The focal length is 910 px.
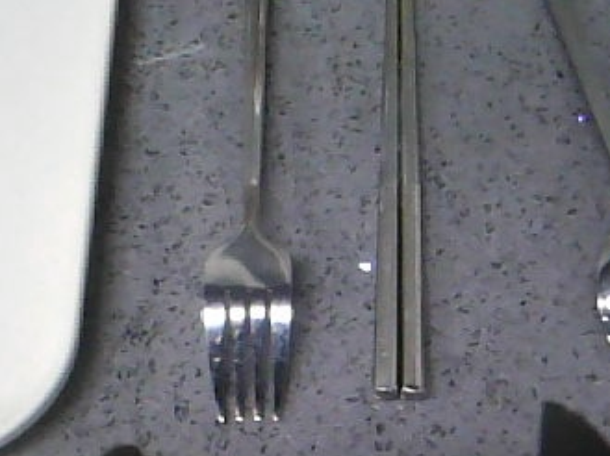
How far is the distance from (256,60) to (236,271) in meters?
0.079

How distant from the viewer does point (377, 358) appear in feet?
0.803

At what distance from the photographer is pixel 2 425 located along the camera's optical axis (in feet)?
0.743

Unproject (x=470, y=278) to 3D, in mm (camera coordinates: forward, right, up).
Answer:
(260, 47, -15)

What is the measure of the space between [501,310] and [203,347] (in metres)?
0.084

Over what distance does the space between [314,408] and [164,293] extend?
0.055 metres

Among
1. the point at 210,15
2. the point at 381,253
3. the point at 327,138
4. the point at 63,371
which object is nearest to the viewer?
the point at 63,371

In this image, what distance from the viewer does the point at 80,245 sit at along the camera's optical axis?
26.0 cm

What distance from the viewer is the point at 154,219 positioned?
272mm

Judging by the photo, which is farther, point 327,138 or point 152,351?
point 327,138

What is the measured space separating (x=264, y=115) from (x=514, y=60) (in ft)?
0.278

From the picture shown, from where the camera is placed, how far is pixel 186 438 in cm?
23.8

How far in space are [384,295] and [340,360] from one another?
0.023 m

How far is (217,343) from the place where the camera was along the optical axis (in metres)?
0.245

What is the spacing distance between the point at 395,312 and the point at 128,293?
7.6 cm

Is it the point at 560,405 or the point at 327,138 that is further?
the point at 327,138

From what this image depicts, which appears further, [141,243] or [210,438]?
[141,243]

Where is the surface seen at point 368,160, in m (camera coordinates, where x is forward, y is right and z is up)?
(0.281, 0.019, 0.021)

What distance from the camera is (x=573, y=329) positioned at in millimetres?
251

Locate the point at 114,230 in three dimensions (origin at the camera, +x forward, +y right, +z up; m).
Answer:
(0.270, -0.056, -0.001)

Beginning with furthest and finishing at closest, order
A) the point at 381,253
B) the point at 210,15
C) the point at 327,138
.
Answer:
the point at 210,15 > the point at 327,138 > the point at 381,253

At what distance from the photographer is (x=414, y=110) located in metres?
0.287

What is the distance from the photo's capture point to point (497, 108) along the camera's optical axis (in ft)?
0.952
